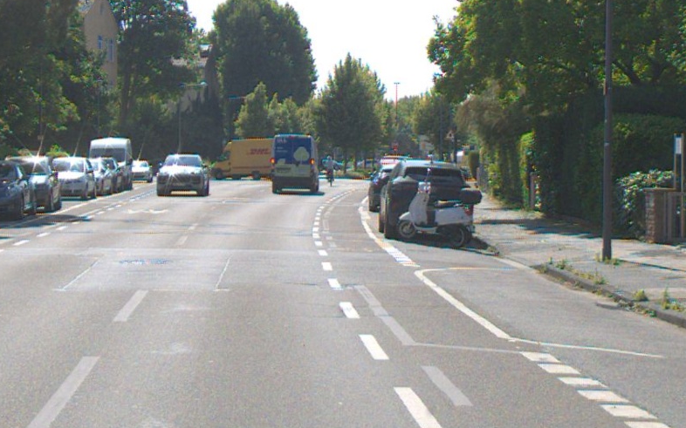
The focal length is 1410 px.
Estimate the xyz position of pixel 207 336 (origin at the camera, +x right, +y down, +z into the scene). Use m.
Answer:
(-1.16, 0.99, 11.97)

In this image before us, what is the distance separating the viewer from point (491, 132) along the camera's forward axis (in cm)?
4814

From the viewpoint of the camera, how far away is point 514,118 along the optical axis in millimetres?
47629

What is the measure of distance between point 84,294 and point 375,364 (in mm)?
5790

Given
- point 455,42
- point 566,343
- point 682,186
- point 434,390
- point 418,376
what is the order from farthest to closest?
1. point 455,42
2. point 682,186
3. point 566,343
4. point 418,376
5. point 434,390

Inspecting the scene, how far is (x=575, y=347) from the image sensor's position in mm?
11939

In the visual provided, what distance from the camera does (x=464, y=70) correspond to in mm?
40185

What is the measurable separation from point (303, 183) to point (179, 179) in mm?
7477

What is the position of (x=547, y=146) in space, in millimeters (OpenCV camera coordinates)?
(5458, -1756, 37992)

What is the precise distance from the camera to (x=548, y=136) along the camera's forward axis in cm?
3783

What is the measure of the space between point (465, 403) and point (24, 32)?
107ft

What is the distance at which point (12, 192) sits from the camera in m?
35.8

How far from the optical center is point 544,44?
3431cm

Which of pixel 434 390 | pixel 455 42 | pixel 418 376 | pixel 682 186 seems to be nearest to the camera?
pixel 434 390

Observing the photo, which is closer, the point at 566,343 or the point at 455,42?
the point at 566,343

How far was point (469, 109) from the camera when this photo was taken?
48.0 meters

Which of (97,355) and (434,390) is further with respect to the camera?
(97,355)

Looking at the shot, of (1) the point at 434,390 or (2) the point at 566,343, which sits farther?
(2) the point at 566,343

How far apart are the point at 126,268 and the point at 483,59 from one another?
21.3 m

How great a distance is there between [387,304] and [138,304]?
2.64 metres

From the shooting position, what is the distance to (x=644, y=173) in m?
30.9

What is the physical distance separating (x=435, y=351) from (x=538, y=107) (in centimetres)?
2915

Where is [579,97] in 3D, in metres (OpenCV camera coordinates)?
(5.86, -2.79, 35.32)
